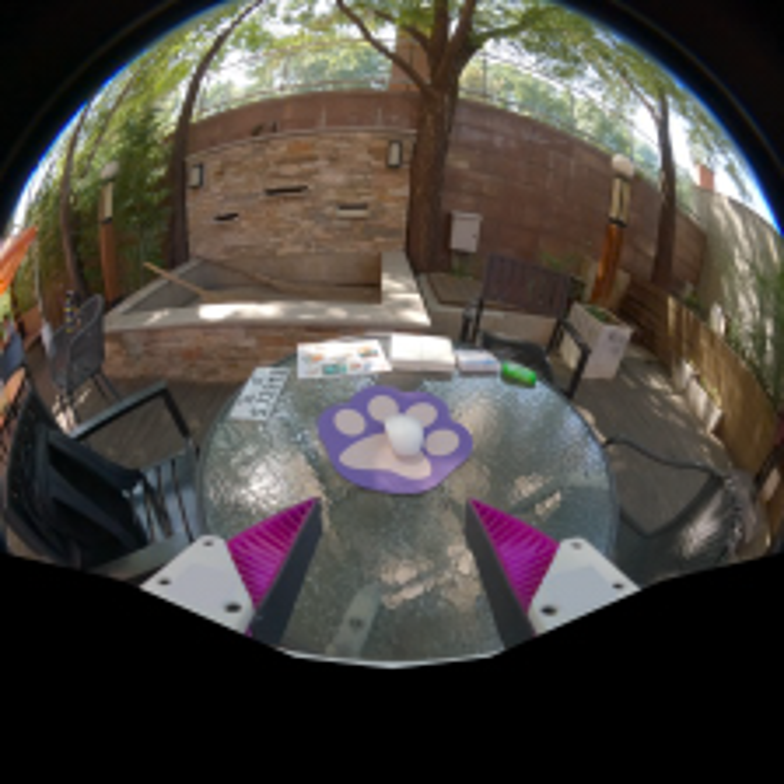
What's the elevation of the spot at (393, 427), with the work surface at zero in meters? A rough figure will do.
It's 0.04m up.

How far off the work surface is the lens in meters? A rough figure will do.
The camera is at 0.39m.

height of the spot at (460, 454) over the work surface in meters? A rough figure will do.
It's 0.00m up.

